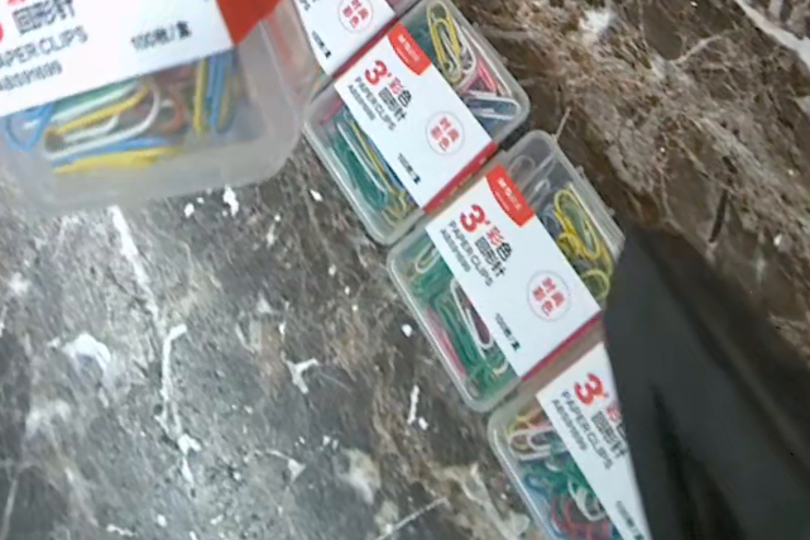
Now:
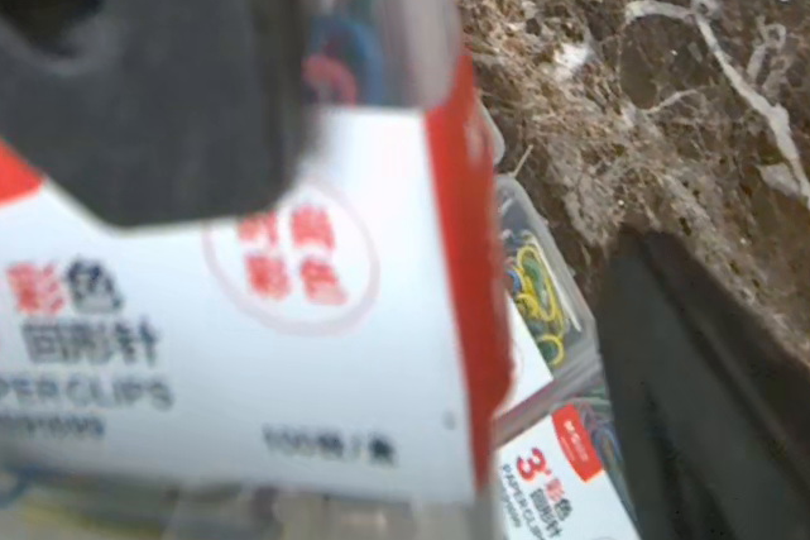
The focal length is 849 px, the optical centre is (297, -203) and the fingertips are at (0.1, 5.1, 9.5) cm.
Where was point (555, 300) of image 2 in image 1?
[597, 239]
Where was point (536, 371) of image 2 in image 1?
[585, 302]
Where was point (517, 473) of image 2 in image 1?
[576, 398]
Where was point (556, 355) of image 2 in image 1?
[602, 290]
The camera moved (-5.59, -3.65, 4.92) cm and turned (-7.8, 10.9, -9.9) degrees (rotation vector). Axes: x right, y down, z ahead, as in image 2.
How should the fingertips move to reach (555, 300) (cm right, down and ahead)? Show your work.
Match in image 1: (597, 239)
Lens distortion: small
With the camera's turn undone = (597, 239) rotated by (7.8, -10.9, 9.9) degrees = (351, 115)
Parallax in x = 351 - 555 = -204 px
Pixels from centre = 351 - 297 = 54 px
Depth = (focal length · move right - pixels from centre · move ahead) / parallax = (849 · (-5.59) - 54 · 4.92) / (-204) = (-4745.91 - 265.68) / (-204) = -5011.59 / (-204) = 24.6 cm
Right of the camera ≈ 7.5 cm
Down from the camera ≈ 13.6 cm
Offset = (right, down, depth) - fingertips = (7.5, 13.6, 24.6) - (0.1, 5.1, 9.5) = (7.4, 8.5, 15.1) cm
Is that point where the fingertips would close? no
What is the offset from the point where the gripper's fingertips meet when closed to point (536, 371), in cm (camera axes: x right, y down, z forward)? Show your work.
Match in image 1: (585, 302)
Lens distortion: small
With the camera's turn undone = (585, 302) rotated by (7.8, -10.9, 9.9) degrees = (330, 167)
Parallax in x = 330 - 536 = -206 px
Pixels from centre = 330 - 297 = 33 px
Depth = (focal length · move right - pixels from centre · move ahead) / parallax = (849 · (-5.59) - 33 · 4.92) / (-206) = (-4745.91 - 162.36) / (-206) = -4908.27 / (-206) = 23.8 cm
Right of the camera ≈ 6.7 cm
Down from the camera ≈ 15.0 cm
Offset = (right, down, depth) - fingertips = (6.7, 15.0, 23.8) - (0.1, 5.1, 9.5) = (6.6, 9.9, 14.3) cm
Is that point where the fingertips would close? no
